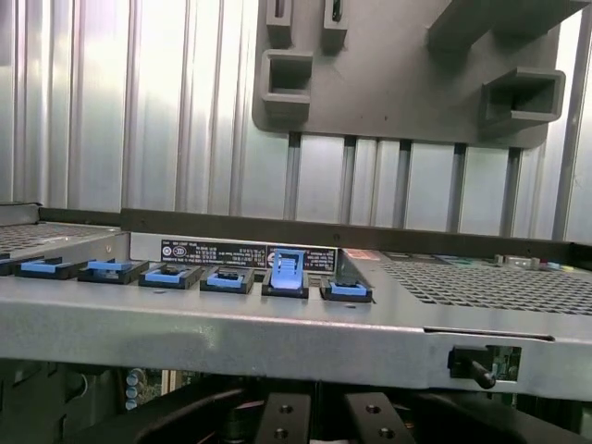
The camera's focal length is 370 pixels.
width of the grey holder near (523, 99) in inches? ~1.9 inches
